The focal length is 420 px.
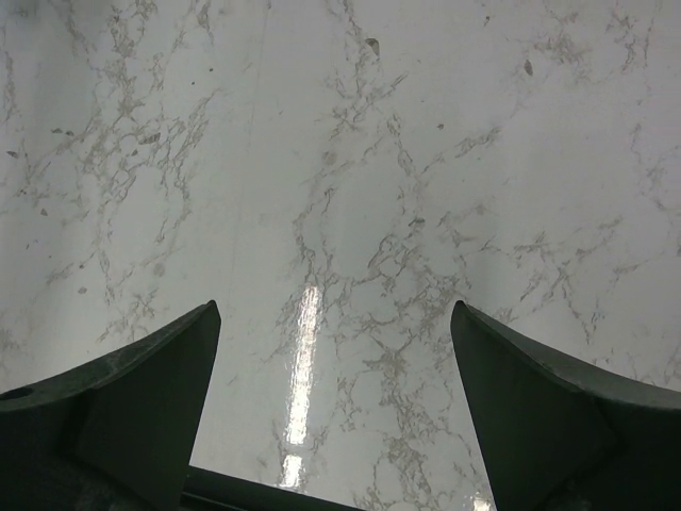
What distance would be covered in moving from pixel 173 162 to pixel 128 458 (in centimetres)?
36.7

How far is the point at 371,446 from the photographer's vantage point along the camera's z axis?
0.323m

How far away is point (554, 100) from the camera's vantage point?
31.8 centimetres

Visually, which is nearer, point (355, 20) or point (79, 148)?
point (355, 20)

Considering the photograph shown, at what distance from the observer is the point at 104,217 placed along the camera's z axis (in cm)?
42.1

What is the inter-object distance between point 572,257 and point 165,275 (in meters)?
0.348

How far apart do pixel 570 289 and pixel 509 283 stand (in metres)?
0.042

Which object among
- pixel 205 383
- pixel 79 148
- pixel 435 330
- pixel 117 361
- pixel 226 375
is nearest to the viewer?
pixel 117 361

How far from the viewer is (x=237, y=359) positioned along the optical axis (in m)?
0.363

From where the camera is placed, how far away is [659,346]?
0.280 m

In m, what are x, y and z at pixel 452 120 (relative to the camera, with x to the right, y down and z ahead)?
(0.093, -0.111, 0.338)

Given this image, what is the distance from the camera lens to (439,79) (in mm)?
345

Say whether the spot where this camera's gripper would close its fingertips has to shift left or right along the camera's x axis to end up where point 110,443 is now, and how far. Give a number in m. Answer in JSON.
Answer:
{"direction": "left", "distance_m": 0.043}

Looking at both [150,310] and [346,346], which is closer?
[346,346]

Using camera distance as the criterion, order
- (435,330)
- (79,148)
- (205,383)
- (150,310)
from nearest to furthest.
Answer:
(205,383)
(435,330)
(150,310)
(79,148)

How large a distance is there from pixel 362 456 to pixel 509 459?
0.249 meters

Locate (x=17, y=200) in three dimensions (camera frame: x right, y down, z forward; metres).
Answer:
(-0.357, -0.062, 0.457)

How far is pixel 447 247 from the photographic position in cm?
32.6

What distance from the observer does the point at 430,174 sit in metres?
0.337

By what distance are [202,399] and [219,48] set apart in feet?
1.247

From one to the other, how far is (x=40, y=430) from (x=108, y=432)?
0.019 metres

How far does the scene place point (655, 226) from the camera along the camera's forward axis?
0.950 ft

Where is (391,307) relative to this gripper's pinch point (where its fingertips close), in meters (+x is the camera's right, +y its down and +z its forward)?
(0.044, 0.020, 0.184)

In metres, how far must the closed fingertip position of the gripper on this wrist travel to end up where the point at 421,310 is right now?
0.190

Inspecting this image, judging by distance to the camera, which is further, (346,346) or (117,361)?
(346,346)

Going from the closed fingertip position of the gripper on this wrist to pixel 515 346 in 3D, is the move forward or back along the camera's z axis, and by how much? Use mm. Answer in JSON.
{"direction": "back", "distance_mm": 48}

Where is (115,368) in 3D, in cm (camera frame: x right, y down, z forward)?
(-4.8, 2.4, 8.9)
